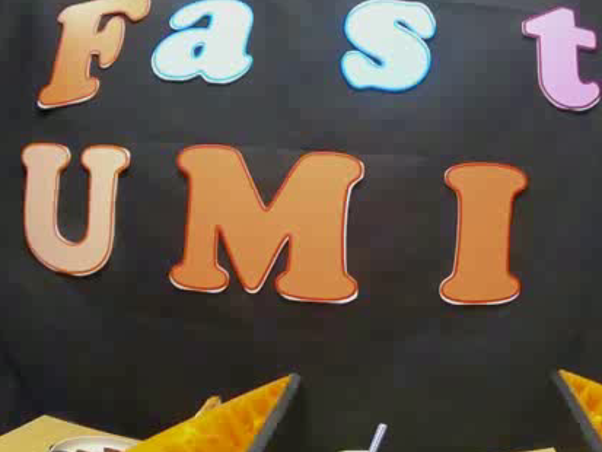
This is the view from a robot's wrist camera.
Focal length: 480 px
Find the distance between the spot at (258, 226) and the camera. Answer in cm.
85.8 cm
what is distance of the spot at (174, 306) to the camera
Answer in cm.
88.0 cm
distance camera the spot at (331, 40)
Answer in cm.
89.7 cm
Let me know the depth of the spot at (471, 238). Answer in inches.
31.9 in
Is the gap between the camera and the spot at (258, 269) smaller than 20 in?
no
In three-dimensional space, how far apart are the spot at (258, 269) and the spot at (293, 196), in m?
0.161 m
